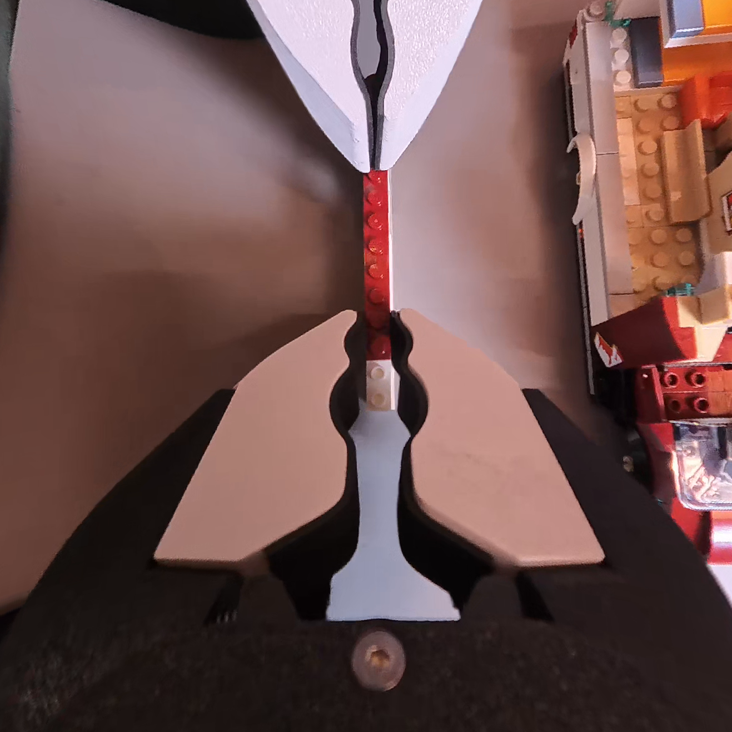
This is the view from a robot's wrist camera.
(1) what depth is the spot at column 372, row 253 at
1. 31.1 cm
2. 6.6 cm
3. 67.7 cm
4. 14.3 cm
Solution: 4
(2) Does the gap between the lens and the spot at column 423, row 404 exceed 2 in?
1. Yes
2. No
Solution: 1
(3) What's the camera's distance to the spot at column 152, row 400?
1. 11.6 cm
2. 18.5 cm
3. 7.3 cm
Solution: 2
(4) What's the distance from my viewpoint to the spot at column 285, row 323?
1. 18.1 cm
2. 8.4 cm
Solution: 1
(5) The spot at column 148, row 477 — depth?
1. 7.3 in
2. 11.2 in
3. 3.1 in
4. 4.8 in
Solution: 3
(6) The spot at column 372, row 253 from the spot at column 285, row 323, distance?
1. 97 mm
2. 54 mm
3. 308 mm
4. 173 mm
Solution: 2
